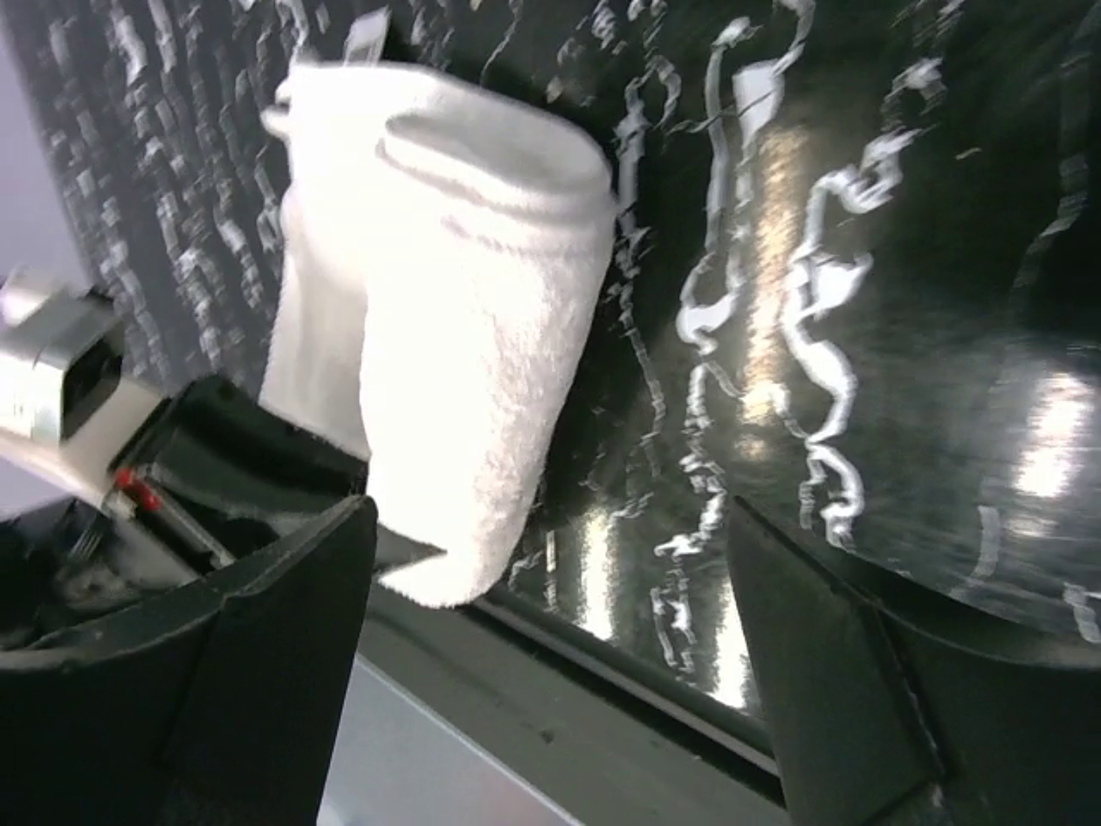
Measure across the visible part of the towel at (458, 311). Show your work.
Real size ≈ 21.6 cm
Endpoints: (442, 75), (478, 593)
Apparent size = sqrt((478 - 442)^2 + (593 - 75)^2) = 519 px
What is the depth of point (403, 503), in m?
0.266
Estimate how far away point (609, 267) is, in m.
0.261
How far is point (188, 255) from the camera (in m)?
0.498
